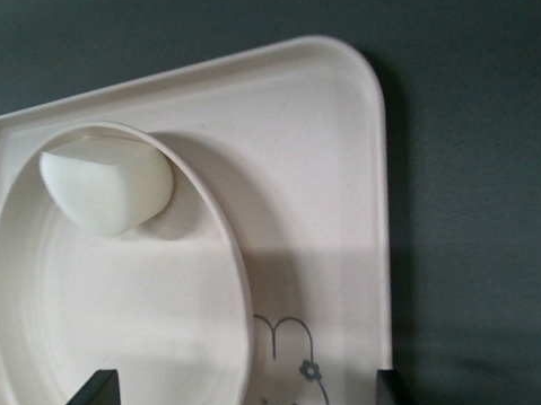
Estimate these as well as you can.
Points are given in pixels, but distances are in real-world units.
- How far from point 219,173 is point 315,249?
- 0.061 m
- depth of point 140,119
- 0.240 m
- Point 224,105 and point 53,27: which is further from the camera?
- point 53,27
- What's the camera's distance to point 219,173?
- 0.213 m
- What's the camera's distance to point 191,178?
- 0.200 m
